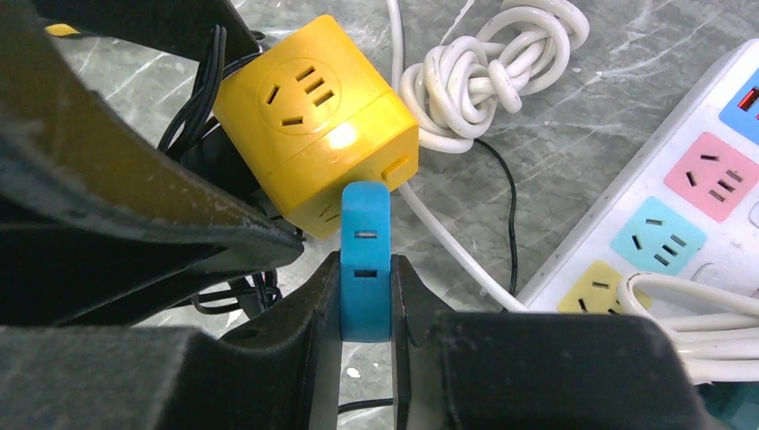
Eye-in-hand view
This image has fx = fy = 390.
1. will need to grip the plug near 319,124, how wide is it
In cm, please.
5.7 centimetres
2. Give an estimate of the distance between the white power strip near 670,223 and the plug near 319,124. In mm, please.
179 millimetres
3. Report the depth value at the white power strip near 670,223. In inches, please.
7.6 inches
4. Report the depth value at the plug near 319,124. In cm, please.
13.7 centimetres
